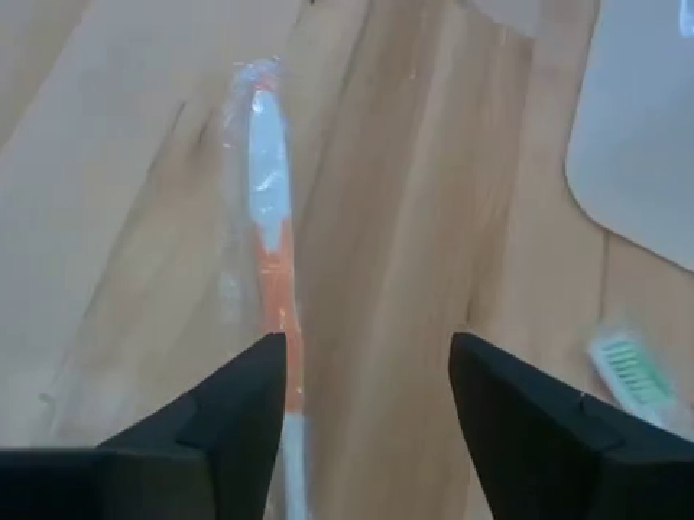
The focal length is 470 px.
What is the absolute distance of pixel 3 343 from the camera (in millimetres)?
129

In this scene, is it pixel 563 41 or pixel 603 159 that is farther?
pixel 563 41

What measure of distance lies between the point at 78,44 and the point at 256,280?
10.6cm

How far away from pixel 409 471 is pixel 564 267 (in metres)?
0.100

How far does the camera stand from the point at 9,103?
14.9cm

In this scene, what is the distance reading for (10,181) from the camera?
0.142 m

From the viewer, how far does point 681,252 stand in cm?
19.0

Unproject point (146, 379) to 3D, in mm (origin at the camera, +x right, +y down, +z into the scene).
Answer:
(-59, 35, 136)

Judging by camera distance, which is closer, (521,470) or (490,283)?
(521,470)

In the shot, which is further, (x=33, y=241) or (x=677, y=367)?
(x=677, y=367)

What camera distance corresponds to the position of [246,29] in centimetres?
18.2

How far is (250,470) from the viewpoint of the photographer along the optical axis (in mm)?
73

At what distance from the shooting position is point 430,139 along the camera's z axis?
7.44 inches

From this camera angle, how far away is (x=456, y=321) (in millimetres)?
168

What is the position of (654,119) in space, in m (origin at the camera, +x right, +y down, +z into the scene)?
(0.103, -0.047, 0.159)

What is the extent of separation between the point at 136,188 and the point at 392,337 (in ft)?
0.323

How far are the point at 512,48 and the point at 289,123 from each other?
116mm

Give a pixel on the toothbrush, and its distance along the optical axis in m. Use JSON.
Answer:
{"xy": [269, 215], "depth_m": 0.161}
